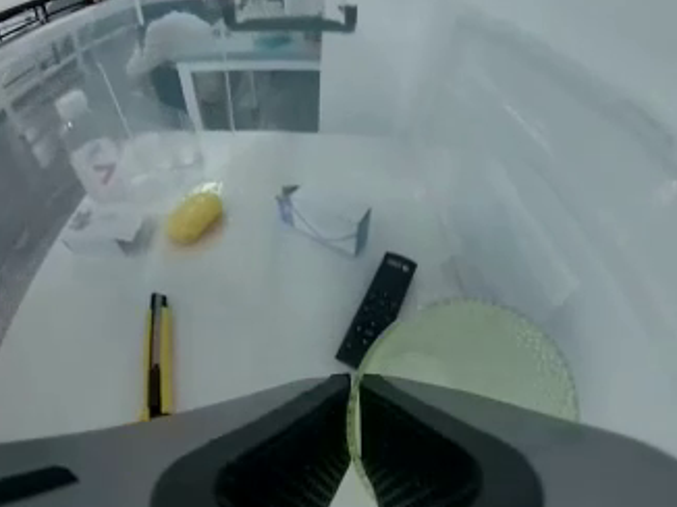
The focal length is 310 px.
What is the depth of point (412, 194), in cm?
48.8
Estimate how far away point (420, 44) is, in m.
0.397
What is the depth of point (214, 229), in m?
0.417
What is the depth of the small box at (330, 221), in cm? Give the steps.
True size ~ 12.5 cm
Opposite edges: (278, 204), (367, 234)
Apparent size = sqrt((367 - 278)**2 + (234 - 204)**2) = 94 px
Distance from the camera = focal length * true size / apparent size = 310 * 12.5 / 94 = 41.2 cm
